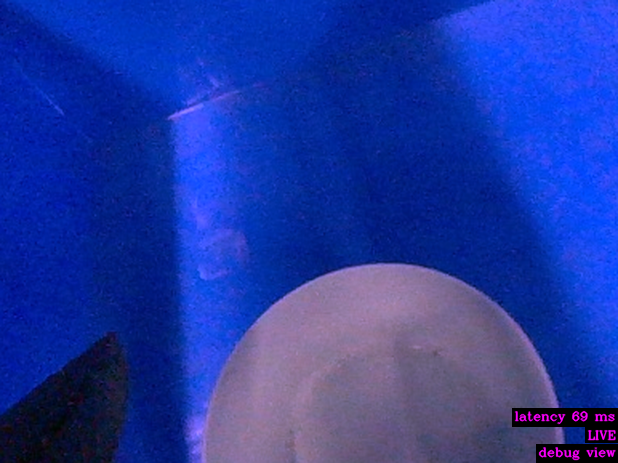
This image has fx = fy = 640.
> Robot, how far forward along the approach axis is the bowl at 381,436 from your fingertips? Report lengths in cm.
About 10.1cm
